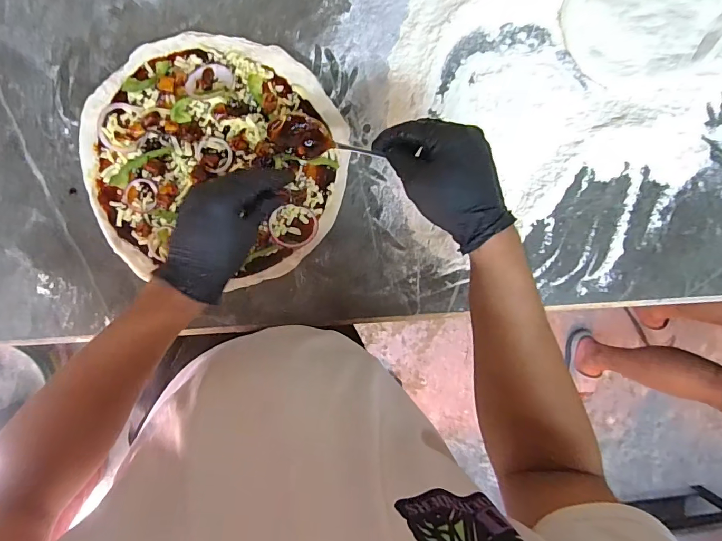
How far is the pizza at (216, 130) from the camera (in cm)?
49.4
